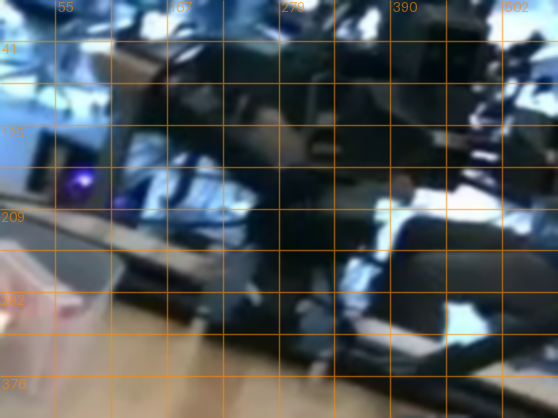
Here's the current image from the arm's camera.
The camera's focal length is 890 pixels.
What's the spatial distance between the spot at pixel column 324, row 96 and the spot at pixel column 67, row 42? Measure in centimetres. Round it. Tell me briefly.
Somewhere around 446 cm.

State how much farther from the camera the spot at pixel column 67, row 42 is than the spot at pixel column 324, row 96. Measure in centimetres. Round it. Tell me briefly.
Just about 425 cm.

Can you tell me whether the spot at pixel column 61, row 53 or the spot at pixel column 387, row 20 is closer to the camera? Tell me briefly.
The spot at pixel column 387, row 20 is the nearer one.

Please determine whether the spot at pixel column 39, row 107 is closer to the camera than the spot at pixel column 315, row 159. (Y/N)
N

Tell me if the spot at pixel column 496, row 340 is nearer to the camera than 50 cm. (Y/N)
N

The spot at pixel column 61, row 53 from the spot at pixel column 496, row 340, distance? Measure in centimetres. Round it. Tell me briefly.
About 439 cm apart.

